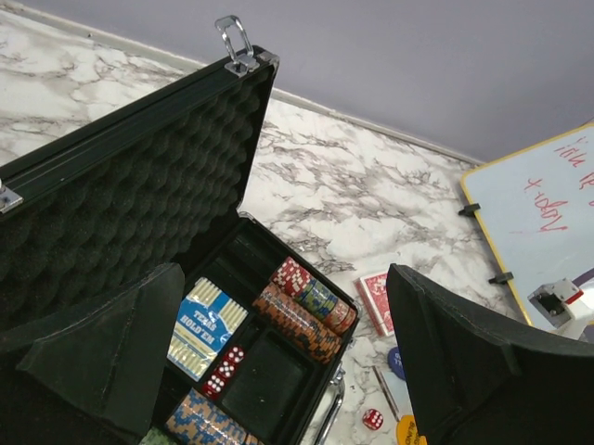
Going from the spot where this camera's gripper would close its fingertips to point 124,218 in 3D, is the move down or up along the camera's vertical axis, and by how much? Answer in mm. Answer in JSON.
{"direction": "up", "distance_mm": 25}

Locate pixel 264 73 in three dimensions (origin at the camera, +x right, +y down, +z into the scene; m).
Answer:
(-0.031, -0.133, 0.315)

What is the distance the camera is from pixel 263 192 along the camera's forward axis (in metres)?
0.55

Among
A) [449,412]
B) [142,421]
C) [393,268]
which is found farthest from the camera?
[393,268]

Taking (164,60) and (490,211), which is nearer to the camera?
(164,60)

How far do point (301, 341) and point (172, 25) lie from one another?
0.52 m

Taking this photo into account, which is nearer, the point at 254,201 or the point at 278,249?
the point at 278,249

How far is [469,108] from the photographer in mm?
768

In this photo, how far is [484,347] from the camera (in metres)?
0.07

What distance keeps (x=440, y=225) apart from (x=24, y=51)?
2.353 feet

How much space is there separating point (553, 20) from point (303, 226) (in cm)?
54.8

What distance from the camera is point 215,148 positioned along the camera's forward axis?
0.34m

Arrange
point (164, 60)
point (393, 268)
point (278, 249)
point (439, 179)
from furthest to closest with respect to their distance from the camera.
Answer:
1. point (439, 179)
2. point (164, 60)
3. point (278, 249)
4. point (393, 268)

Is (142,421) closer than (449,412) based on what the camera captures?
No

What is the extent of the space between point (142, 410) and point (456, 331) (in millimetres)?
94

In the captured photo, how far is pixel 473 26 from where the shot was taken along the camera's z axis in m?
0.60

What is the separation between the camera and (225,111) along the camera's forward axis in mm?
312

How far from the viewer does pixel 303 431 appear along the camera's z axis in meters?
0.37

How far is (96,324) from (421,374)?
0.09 m

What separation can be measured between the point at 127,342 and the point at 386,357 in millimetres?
457

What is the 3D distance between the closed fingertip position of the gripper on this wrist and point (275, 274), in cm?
29.5

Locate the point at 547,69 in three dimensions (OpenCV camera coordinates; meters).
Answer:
(0.474, -0.303, 0.689)

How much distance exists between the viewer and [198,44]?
0.60m

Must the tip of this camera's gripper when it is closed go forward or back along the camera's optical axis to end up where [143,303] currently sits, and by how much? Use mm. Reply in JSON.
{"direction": "back", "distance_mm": 39}

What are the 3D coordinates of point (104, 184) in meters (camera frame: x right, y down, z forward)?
(-0.122, -0.027, 0.225)

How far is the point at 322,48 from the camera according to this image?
626 millimetres

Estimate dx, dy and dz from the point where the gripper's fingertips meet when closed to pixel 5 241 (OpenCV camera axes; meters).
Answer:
(-0.142, -0.012, 0.032)
